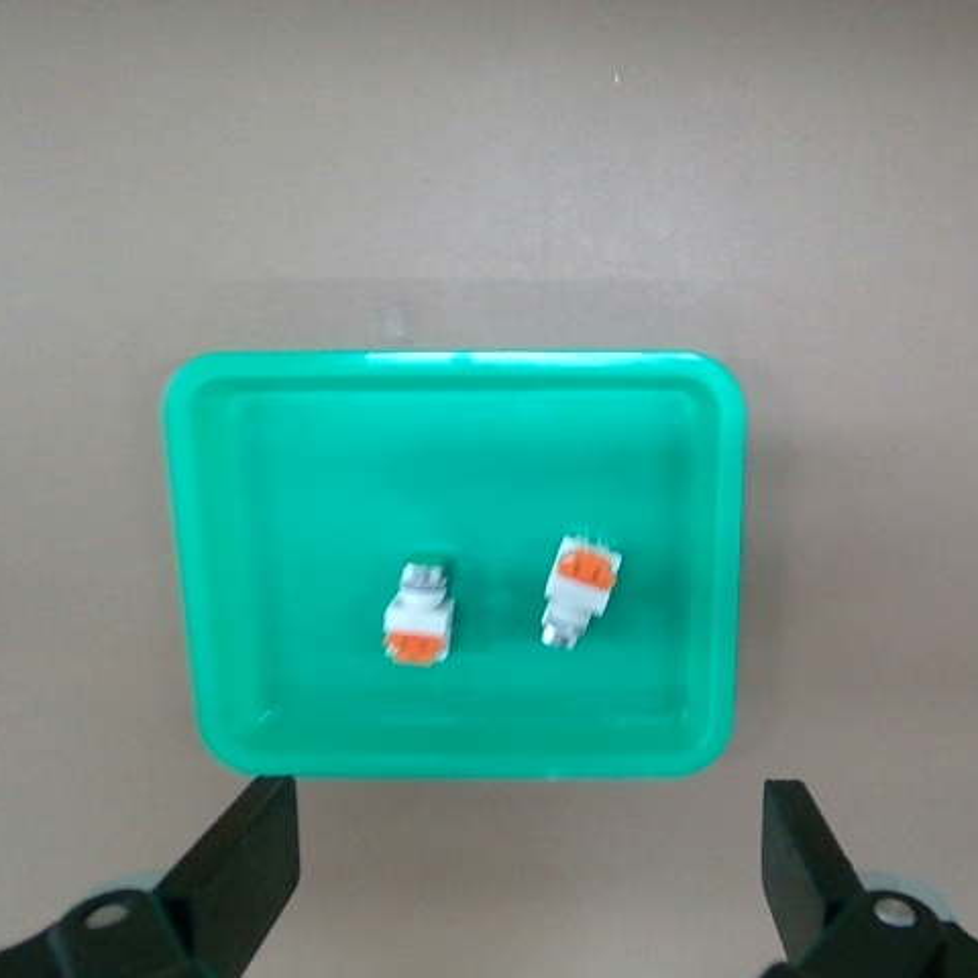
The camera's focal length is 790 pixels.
**narrower than 600 mm, the green tray at (320, 467)? Yes or no?**
Yes

**What's the range from the camera to the green tray at (320, 467)? I need it in mm.**
481 mm

